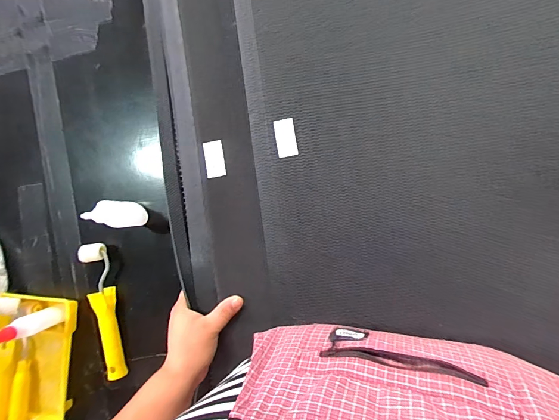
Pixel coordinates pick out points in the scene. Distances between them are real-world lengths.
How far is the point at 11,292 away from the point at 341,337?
521 millimetres

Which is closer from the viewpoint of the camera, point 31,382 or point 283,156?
point 283,156

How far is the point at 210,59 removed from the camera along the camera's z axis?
0.468m

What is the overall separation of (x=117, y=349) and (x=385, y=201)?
0.445 m

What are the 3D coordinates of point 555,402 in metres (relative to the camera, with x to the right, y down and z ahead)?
(0.216, 0.151, 0.264)

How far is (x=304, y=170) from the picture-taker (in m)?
0.458

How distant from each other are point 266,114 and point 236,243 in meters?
0.181

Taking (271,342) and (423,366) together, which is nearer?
(423,366)

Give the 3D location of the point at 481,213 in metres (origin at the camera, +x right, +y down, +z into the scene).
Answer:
(0.259, 0.004, 0.433)

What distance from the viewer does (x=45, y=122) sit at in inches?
20.93

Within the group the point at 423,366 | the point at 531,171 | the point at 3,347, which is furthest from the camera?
the point at 3,347

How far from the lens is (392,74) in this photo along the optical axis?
45.1 centimetres

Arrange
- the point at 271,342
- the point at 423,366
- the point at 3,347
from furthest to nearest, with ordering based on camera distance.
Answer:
the point at 3,347, the point at 271,342, the point at 423,366

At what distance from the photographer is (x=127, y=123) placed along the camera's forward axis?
0.514 metres

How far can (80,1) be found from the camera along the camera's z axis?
1.688ft

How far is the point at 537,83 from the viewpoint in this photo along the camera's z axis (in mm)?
411

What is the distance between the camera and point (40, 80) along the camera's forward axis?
0.533 metres

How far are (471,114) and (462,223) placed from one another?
0.461 feet

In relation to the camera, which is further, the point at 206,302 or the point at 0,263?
the point at 0,263

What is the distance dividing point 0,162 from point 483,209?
0.742 metres

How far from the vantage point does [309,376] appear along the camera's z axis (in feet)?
0.961

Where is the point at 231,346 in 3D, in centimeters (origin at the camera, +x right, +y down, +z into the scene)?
(-6.5, 18.5, 45.8)

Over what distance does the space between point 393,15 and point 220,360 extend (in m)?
0.515
